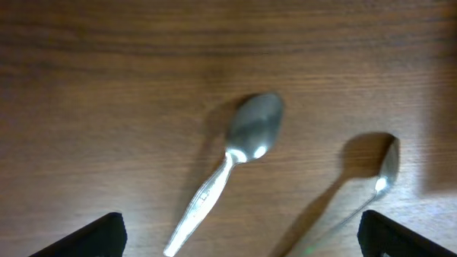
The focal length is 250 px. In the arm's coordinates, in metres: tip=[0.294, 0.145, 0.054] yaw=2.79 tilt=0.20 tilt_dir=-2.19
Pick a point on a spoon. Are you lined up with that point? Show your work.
Spoon: pixel (255, 124)
Where the gripper would land: (237, 164)
Gap right in the picture ≈ 0.010 m
Gap up in the picture ≈ 0.027 m
Picture right, in the arm's axes = (cos(yaw), sin(yaw)) = (cos(2.79), sin(2.79)) = (-0.939, 0.344)
Picture up, in the arm's axes = (-sin(yaw), cos(yaw)) = (-0.344, -0.939)
Move = gap right × picture right + gap up × picture up = 0.010 × (-0.939, 0.344) + 0.027 × (-0.344, -0.939) = (-0.019, -0.022) m
Goal = tip + move = (0.294, 0.145) + (-0.019, -0.022) = (0.275, 0.123) m
Distance to move = √((-0.019)² + (-0.022)²) = 0.029 m
Lined up (within 0.02 m)? 0.029 ≥ 0.02, so no
